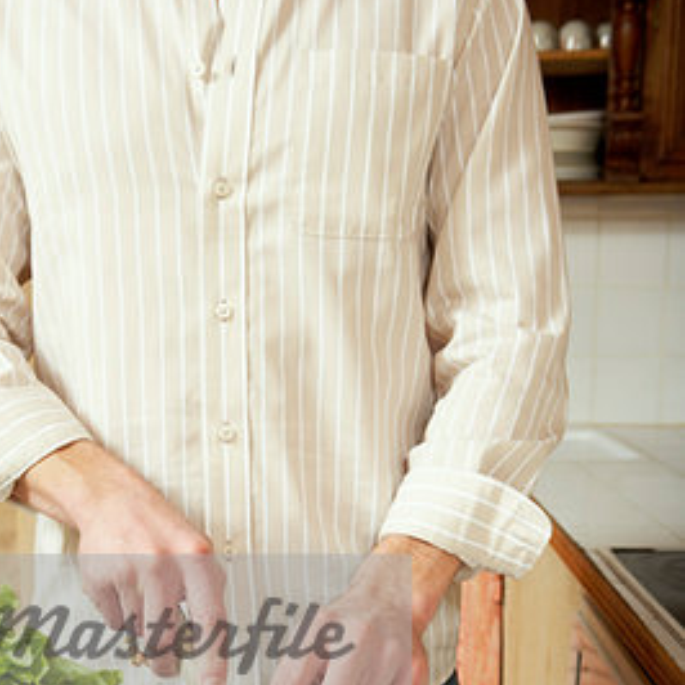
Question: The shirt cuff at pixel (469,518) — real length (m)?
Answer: 0.12

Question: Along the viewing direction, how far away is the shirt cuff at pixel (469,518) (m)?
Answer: 1.50

